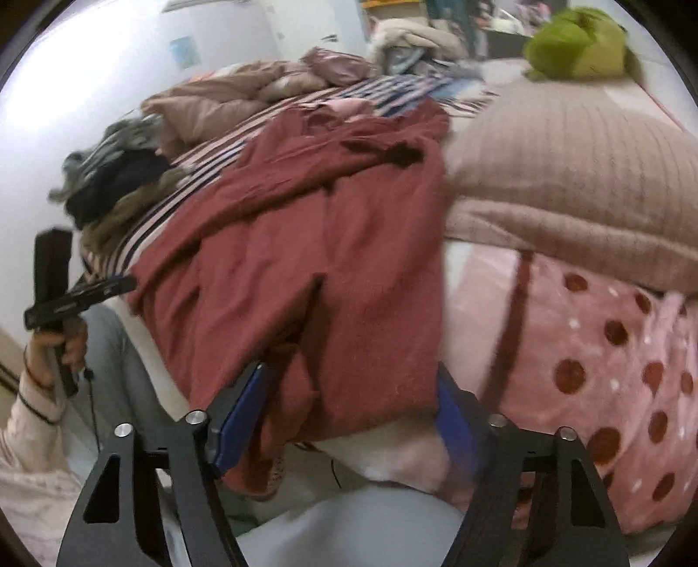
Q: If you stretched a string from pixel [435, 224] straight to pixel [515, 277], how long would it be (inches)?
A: approximately 2.2 inches
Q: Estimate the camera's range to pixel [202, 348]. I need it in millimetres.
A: approximately 138 millimetres
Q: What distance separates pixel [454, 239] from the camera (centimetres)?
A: approximately 16.3 centimetres
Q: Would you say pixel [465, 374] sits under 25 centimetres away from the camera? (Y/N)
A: Y
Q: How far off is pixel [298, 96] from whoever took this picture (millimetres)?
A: approximately 924 millimetres
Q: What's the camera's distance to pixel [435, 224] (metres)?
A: approximately 0.145 metres
